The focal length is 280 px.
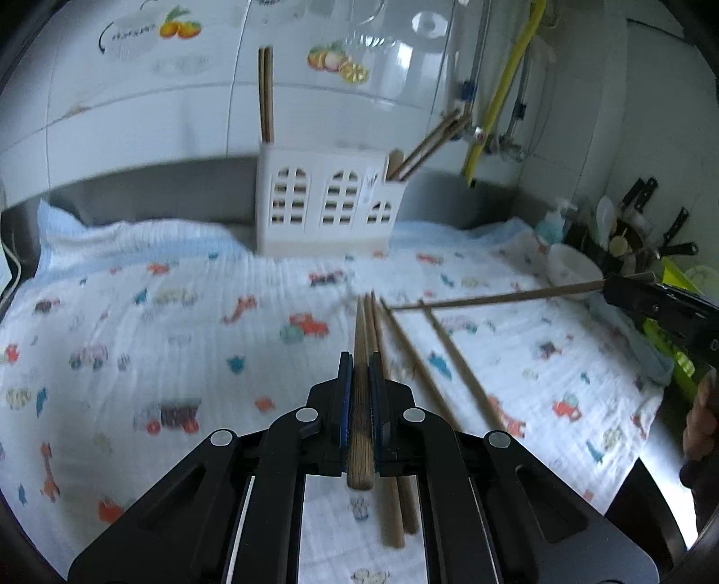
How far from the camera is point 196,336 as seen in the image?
20.7 centimetres

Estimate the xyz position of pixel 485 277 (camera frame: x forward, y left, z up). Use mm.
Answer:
(392, -188, 20)

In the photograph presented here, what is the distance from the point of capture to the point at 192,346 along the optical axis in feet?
0.650

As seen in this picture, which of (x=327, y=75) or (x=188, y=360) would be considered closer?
(x=188, y=360)

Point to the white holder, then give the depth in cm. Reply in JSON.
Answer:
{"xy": [326, 202], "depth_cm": 31.0}

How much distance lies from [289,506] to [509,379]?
0.248 metres

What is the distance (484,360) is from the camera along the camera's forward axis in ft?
0.821

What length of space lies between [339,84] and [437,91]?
0.181m

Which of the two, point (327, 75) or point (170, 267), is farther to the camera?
point (327, 75)

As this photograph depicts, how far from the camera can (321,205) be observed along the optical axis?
311 millimetres

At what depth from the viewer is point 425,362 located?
23.5 centimetres

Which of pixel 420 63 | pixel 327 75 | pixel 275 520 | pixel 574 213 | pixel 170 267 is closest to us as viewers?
pixel 275 520

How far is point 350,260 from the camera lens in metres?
0.359

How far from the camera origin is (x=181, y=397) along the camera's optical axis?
0.522 ft

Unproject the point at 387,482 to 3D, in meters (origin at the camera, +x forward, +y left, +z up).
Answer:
(0.144, -0.016, -0.121)

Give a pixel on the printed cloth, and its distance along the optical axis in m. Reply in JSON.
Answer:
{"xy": [180, 315], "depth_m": 0.222}

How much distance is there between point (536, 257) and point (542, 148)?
292 millimetres

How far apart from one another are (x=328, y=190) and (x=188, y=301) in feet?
0.637

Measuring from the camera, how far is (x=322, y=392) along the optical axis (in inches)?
3.67
